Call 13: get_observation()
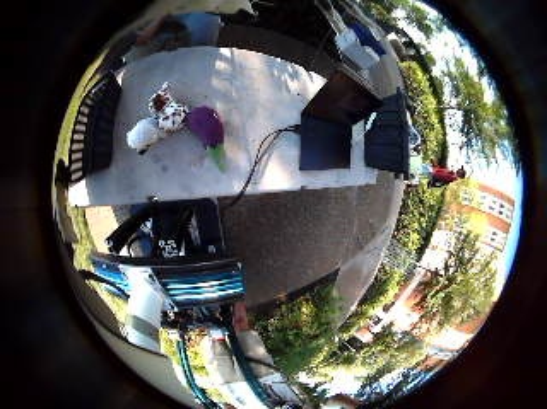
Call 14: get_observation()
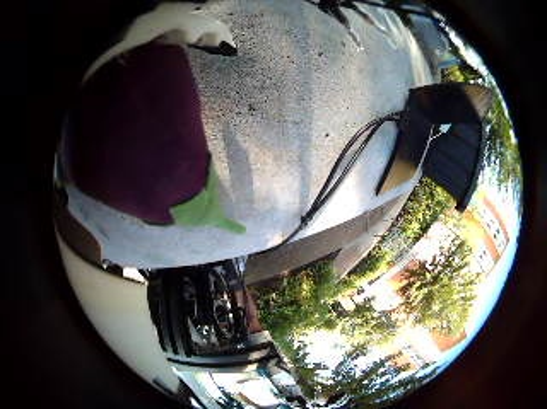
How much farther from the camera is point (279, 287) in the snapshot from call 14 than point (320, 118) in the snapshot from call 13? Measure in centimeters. 94.3 centimetres
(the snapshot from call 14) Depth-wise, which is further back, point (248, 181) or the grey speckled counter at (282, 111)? Point (248, 181)
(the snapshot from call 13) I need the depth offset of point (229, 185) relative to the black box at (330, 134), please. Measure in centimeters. About -14.7 centimetres
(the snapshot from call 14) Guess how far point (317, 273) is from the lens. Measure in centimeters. About 165.4 centimetres
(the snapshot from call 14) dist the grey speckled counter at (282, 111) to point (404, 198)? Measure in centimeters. About 375.4 centimetres
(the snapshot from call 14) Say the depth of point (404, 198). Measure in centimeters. About 245.9 centimetres
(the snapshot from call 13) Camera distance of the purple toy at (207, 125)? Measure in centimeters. About 29.5 centimetres
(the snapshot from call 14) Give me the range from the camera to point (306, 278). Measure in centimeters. About 158.3 centimetres
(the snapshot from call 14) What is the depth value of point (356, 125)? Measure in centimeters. About 14.0 centimetres
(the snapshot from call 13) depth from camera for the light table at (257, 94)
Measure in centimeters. About 40.1 centimetres
